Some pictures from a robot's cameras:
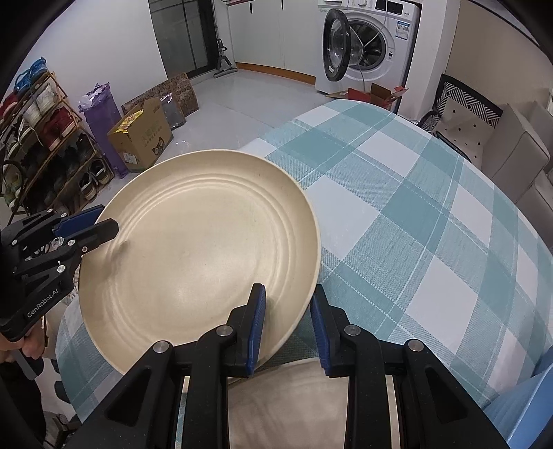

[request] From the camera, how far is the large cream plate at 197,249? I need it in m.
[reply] 0.153m
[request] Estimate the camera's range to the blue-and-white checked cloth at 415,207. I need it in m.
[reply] 0.206m
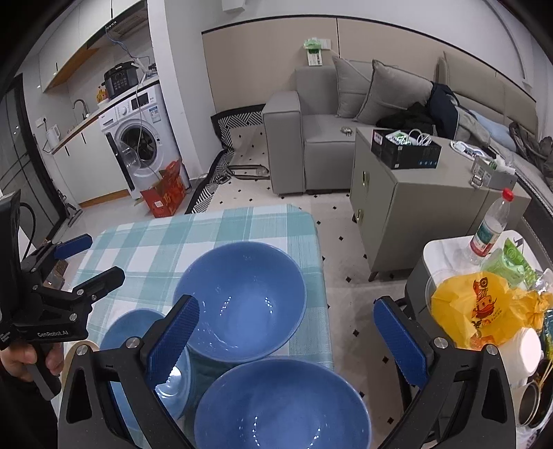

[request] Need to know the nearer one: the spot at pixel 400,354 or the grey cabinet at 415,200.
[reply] the spot at pixel 400,354
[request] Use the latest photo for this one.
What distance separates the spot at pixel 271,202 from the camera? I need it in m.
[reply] 1.240m
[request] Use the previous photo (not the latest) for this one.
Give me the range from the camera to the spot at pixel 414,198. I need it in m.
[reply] 0.213m
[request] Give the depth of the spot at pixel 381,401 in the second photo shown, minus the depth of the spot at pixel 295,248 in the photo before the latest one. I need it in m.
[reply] 0.354m
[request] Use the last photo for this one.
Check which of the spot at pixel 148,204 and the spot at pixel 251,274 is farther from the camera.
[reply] the spot at pixel 148,204
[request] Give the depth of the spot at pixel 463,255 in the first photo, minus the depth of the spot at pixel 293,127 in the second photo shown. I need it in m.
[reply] -0.743m
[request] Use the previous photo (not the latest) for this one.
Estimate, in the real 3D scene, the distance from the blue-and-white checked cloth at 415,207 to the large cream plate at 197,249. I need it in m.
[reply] 0.224m
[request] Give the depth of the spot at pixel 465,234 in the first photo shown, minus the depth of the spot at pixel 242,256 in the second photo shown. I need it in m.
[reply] -0.117m
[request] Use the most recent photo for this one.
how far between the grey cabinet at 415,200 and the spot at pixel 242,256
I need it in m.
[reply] 0.453m
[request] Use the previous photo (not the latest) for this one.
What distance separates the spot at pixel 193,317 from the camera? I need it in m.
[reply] 0.130m
